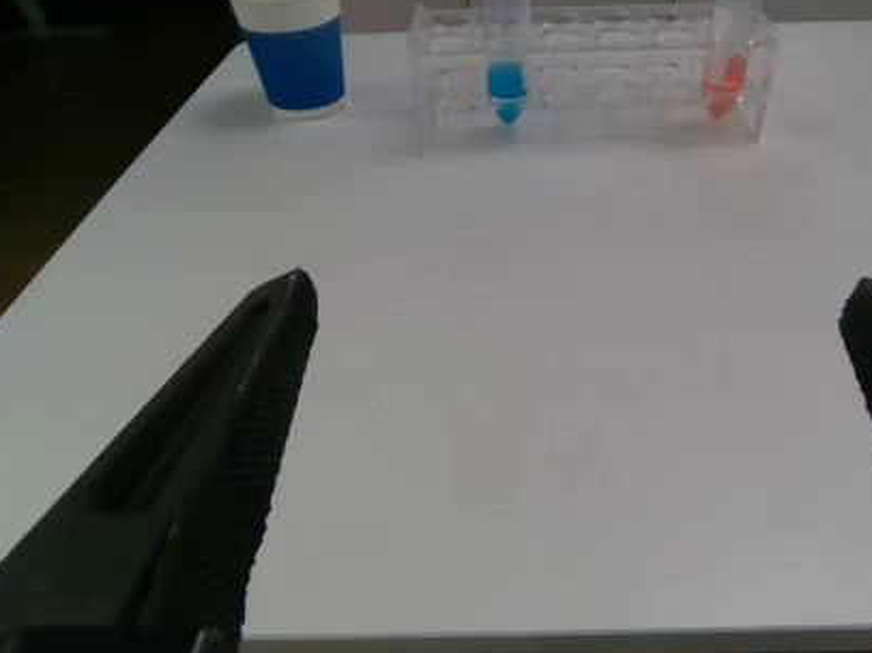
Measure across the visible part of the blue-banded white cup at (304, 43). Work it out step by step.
Physical size ~ 6.3 cm
Endpoints: (251, 46), (341, 41)
Size in the image = sqrt((341 - 251)**2 + (46 - 41)**2) = 90 px
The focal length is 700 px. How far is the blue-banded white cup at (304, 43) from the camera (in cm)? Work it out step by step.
Depth = focal length * physical size / size in the image = 700 * 6.3 / 90 = 49.0 cm
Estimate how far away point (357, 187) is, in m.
0.45
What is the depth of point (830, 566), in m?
0.24
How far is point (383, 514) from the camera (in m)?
0.26
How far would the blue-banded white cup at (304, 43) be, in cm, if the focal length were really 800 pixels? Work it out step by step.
Depth = focal length * physical size / size in the image = 800 * 6.3 / 90 = 56.0 cm
